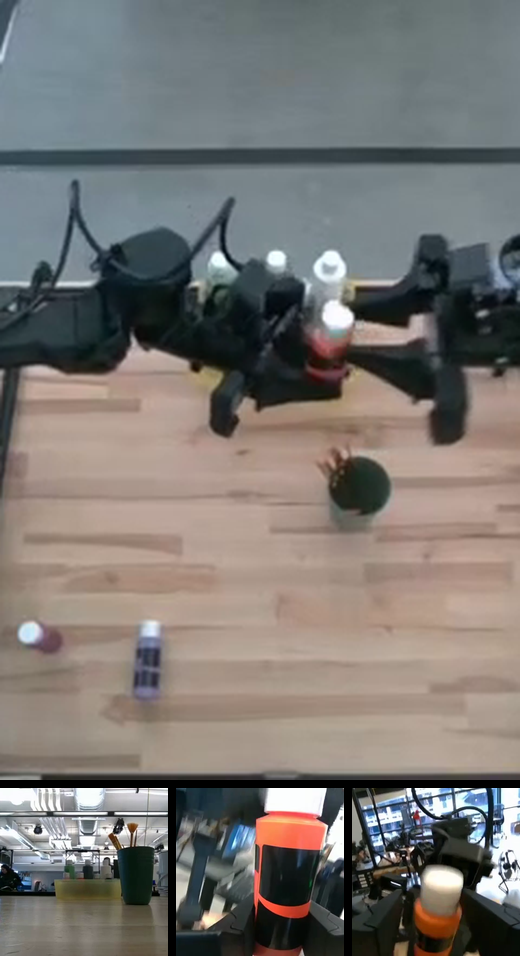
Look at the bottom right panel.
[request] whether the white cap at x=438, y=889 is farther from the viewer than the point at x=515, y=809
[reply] No
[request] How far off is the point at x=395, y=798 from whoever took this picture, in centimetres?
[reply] I'd estimate 452.0 cm.
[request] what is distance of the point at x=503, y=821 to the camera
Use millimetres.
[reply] 4895 mm or so.
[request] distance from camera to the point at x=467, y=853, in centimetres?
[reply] Somewhere near 17.2 cm.
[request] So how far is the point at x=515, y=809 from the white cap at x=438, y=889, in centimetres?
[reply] It's about 556.8 cm.
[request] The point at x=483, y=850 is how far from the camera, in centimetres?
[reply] I'd estimate 18.0 cm.
